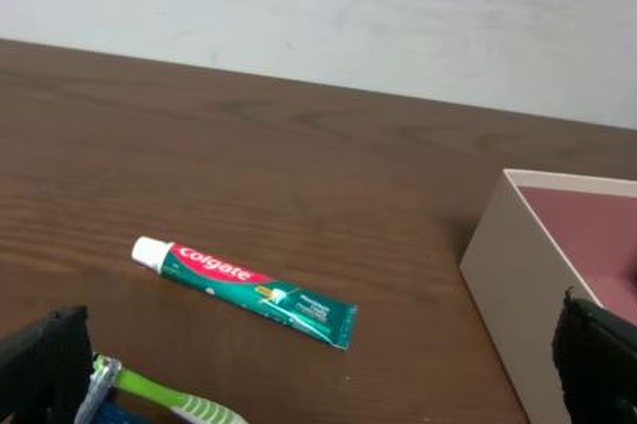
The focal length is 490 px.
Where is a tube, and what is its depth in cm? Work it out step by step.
Pixel: (318, 316)
Edges: (132, 252), (351, 328)
Span in pixels = √((351 - 132)² + (328 - 252)²) = 232 px
Actual span ≈ 14.6 cm
Distance = focal length · actual span / span in pixels = 490 · 14.6 / 232 = 30.8 cm
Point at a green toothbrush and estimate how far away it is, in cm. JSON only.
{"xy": [135, 384], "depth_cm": 24.3}
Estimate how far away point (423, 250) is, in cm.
38.1
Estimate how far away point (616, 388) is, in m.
0.08
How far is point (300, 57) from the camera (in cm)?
59.7
